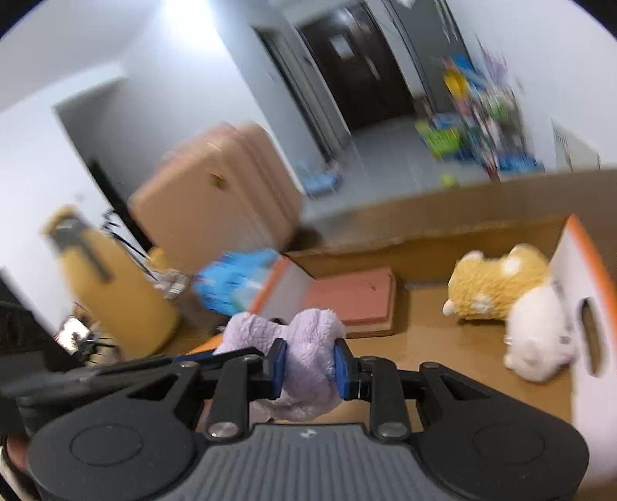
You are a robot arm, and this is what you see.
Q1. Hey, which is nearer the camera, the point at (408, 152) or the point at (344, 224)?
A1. point at (344, 224)

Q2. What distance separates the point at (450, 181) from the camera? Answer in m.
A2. 1.93

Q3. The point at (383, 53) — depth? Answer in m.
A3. 3.16

